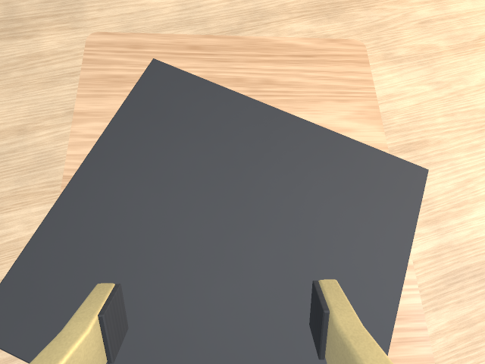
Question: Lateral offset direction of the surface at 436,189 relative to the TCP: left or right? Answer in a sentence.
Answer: Compared with the jaws, the surface at 436,189 is off to the right.

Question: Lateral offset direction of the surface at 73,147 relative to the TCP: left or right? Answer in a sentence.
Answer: Compared with the jaws, the surface at 73,147 is off to the left.

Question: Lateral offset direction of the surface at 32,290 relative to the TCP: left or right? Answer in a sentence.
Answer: Compared with the jaws, the surface at 32,290 is off to the left.

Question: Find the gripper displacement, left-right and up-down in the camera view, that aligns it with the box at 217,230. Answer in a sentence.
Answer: In the plane perpendicular to the gripper's axis, the tool must move to align with the box at 217,230 by 5 mm left and 0 mm up.

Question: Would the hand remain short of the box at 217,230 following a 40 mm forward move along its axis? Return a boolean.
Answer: True

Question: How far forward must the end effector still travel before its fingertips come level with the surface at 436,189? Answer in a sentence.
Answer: In the pointing direction, the distance still to close between the jaws and the surface at 436,189 is 145 mm.

